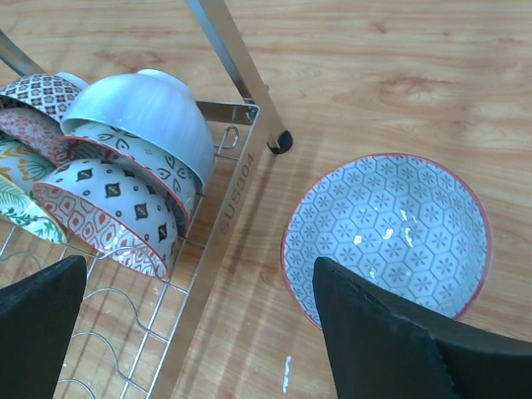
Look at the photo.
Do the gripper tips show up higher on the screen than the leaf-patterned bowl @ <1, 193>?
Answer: No
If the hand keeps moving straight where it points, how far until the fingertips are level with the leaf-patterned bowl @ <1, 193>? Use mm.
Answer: 184 mm
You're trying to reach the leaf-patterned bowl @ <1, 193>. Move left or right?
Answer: Left
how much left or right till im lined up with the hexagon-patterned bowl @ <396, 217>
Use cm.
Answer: Right 13.1 cm
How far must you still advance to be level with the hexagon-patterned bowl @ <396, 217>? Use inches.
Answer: 3.4 in
